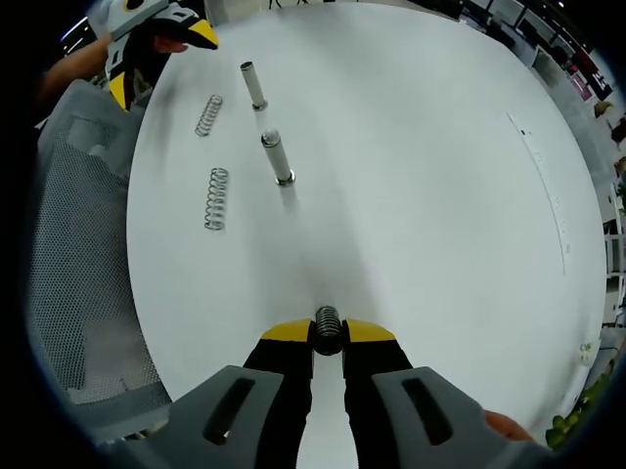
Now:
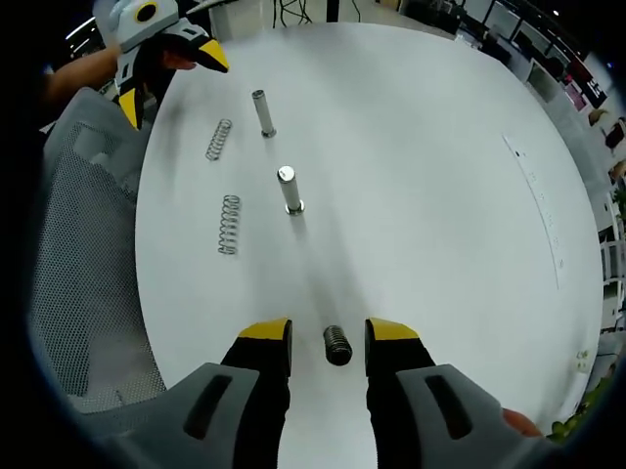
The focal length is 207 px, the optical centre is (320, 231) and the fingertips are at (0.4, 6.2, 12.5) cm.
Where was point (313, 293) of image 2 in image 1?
[305, 270]
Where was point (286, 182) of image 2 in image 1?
[270, 146]
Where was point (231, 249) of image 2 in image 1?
[218, 224]
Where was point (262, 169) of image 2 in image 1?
[252, 141]
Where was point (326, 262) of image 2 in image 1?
[318, 235]
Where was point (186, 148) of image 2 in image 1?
[177, 127]
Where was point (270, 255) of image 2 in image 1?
[258, 229]
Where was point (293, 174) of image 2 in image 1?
[279, 137]
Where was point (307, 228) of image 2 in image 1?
[298, 199]
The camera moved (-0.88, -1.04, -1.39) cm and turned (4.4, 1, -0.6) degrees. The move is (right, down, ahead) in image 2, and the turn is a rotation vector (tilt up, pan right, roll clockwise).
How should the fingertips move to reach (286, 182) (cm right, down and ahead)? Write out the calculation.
Match in image 1: (270, 146)
Lens distortion: too large to triangulate
Estimated depth ≈ 13.2 cm
Right of the camera = (x - centre x) · depth / focal length = (286 - 320) · 13.2 / 207 = -2.2 cm
Down from the camera = (y - centre y) · depth / focal length = (182 - 231) · 13.2 / 207 = -3.1 cm
From the fingertips = (right, down, depth) - fingertips = (-2.2, -3.1, 13.2) - (0.4, 6.2, 12.5) = (-2.6, -9.3, 0.7) cm
If I closed now, would that point be between the fingertips? no
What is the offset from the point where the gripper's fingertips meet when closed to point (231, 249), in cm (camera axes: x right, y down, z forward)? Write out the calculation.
Match in image 1: (218, 224)
Lens distortion: too large to triangulate
Estimated depth ≈ 17.2 cm
Right of the camera ≈ -7.9 cm
Down from the camera ≈ 1.7 cm
From the fingertips = (right, down, depth) - fingertips = (-7.9, 1.7, 17.2) - (0.4, 6.2, 12.5) = (-8.3, -4.5, 4.7) cm
If I closed now, would that point be between the fingertips? no
